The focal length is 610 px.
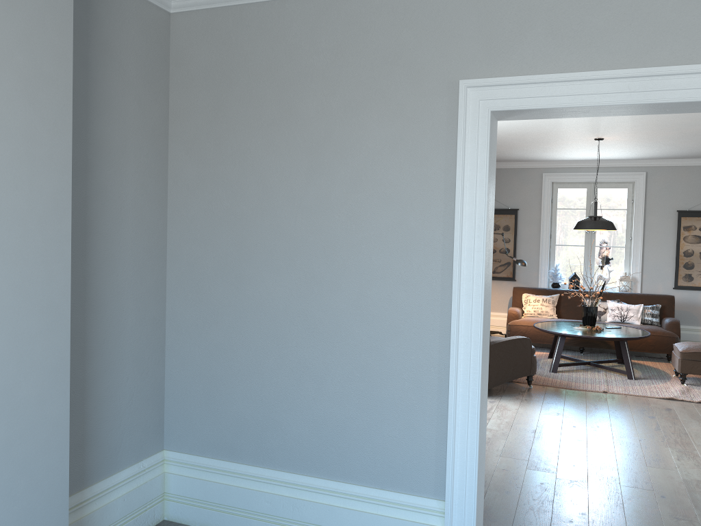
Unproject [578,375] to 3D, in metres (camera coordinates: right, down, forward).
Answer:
(2.56, 1.31, 6.84)

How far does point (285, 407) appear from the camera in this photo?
2.98 meters

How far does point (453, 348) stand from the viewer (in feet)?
8.63

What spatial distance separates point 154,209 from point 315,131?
93cm

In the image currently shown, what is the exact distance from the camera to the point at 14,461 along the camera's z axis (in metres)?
2.06

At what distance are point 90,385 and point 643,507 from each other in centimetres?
309

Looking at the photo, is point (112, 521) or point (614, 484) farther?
point (614, 484)

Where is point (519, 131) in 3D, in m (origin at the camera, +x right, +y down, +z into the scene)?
(1.91, -1.43, 6.83)

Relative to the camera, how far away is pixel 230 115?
305 centimetres

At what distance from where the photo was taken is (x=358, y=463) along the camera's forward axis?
2849mm

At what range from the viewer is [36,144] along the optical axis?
2.09 meters

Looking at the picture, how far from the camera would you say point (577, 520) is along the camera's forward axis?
3324 mm

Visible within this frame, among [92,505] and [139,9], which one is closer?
[92,505]

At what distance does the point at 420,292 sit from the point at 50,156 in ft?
5.17

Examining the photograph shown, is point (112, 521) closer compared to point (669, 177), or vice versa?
point (112, 521)

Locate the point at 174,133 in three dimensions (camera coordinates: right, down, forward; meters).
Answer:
(-0.92, -0.65, 3.17)

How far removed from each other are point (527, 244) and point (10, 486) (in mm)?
8476

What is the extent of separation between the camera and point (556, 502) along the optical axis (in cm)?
354

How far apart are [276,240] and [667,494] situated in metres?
2.85

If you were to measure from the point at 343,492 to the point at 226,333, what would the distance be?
3.17 ft

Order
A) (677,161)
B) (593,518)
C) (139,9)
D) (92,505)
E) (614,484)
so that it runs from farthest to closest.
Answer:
(677,161) > (614,484) > (593,518) > (139,9) > (92,505)

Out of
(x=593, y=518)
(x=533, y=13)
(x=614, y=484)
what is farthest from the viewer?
(x=614, y=484)

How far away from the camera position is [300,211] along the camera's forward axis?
2.92 meters
